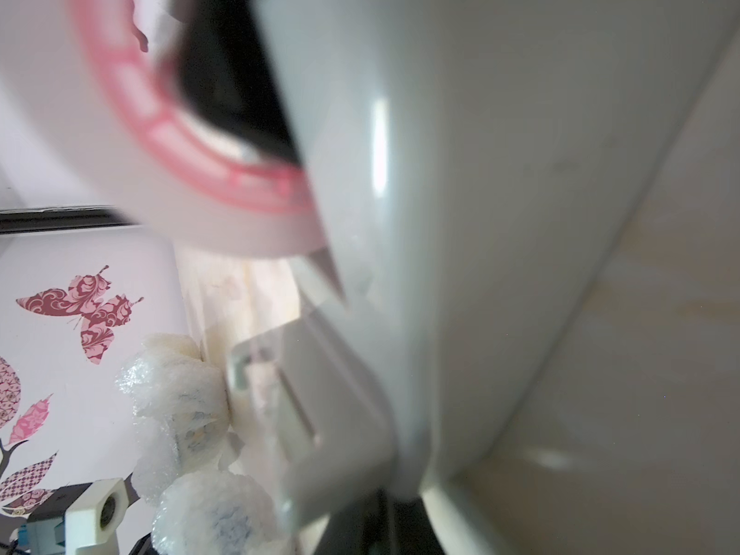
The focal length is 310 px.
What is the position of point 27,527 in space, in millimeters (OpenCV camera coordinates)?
(-246, 168, 237)

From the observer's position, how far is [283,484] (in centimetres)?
5.3

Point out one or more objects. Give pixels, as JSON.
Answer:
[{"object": "tape dispenser", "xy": [427, 191]}]

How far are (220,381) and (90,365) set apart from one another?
1.631ft

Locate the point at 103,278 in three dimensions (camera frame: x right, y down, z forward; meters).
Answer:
(-0.578, 0.001, 0.697)

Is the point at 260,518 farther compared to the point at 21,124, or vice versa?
the point at 21,124

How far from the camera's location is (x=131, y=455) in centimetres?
67.3

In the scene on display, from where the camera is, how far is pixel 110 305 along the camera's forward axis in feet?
2.283

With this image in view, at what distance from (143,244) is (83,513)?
0.639 m

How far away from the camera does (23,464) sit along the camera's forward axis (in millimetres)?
597

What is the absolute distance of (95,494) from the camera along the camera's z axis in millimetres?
257

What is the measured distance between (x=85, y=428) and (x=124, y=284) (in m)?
0.277

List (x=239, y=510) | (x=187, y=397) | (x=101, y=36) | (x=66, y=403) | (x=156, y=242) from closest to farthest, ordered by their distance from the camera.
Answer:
(x=101, y=36) < (x=239, y=510) < (x=187, y=397) < (x=66, y=403) < (x=156, y=242)

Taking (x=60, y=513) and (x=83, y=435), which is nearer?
(x=60, y=513)

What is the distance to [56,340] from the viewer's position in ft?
2.116

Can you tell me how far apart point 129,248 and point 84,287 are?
11.0cm

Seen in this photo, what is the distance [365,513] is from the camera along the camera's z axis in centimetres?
6.4

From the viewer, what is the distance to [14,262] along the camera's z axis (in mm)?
629
